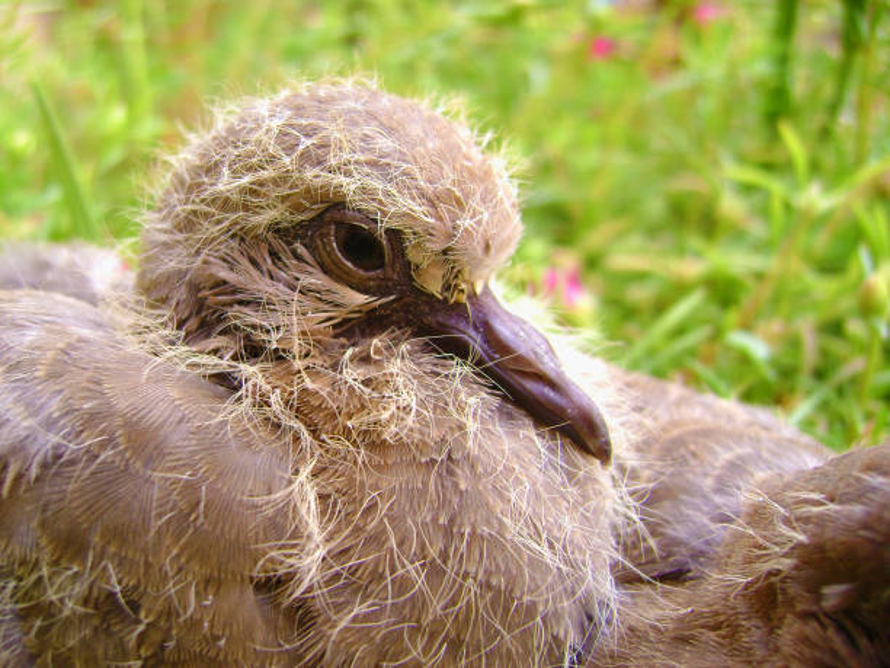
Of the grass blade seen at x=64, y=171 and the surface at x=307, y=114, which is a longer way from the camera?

That would be the grass blade seen at x=64, y=171.

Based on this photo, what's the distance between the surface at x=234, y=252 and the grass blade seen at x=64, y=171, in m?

It's about 0.073 meters.

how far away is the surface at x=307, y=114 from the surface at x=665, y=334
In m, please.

About 0.101 meters.

